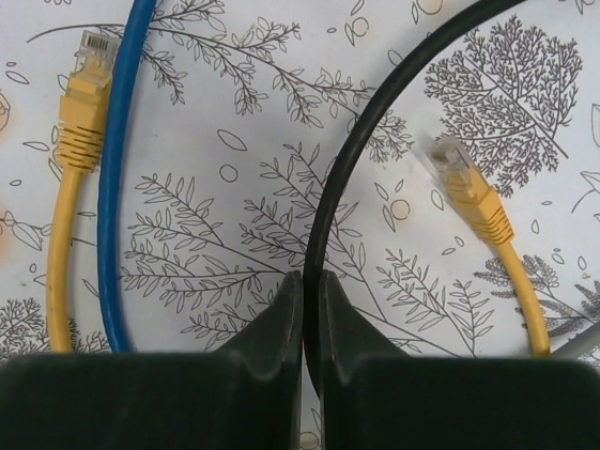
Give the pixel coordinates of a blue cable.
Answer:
(110,179)

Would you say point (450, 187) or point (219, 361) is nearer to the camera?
point (219, 361)

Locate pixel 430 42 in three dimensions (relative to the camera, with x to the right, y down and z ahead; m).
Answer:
(0.043, -0.060, 0.135)

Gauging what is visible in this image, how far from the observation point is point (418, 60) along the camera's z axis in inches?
5.28

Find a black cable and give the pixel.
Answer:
(343, 179)

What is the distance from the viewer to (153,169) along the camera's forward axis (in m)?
0.146

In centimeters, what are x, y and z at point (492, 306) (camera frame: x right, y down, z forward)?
(7.4, 3.1, 15.8)

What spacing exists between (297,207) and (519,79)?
3.58 inches

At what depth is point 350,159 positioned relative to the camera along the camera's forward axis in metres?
0.133

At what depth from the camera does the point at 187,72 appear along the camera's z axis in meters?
0.141

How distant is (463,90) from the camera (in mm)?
145

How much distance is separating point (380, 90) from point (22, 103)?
0.384 feet

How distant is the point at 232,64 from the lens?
0.464 feet

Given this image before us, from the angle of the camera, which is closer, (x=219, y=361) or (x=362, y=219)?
(x=219, y=361)

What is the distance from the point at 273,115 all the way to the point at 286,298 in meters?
0.065

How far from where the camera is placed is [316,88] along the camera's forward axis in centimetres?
14.3

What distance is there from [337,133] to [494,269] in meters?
0.078

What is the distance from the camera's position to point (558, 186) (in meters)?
0.152
